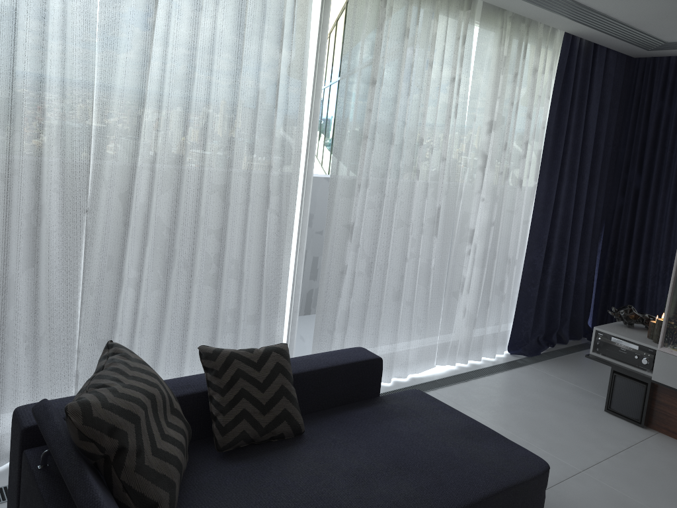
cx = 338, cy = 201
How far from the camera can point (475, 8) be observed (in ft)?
12.7

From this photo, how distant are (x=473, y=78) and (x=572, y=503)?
256 centimetres

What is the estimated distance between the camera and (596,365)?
467cm

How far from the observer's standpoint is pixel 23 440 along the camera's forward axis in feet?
6.36

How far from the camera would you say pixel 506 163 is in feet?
14.1

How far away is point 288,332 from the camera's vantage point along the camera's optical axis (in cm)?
346

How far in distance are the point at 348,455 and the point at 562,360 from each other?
302 centimetres

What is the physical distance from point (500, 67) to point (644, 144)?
1914 mm

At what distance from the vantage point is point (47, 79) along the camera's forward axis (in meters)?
2.40

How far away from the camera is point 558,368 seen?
178 inches

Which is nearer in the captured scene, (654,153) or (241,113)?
(241,113)

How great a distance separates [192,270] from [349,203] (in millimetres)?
993

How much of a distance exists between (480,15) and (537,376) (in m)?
2.60

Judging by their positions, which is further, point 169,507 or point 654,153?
point 654,153

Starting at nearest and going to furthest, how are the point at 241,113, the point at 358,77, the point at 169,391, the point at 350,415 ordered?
the point at 169,391, the point at 350,415, the point at 241,113, the point at 358,77

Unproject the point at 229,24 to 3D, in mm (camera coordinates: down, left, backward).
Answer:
(-874, 535, -2872)

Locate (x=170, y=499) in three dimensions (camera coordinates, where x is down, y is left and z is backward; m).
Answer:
(0.89, 0.50, -1.75)

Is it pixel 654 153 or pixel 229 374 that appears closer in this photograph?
pixel 229 374

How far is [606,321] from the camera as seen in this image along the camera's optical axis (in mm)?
5315

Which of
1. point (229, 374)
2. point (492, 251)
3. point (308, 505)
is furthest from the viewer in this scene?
point (492, 251)

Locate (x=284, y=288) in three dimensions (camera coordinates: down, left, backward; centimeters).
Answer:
(49, 30, -330)

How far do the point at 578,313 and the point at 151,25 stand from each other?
434 cm

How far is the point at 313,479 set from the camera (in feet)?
6.84
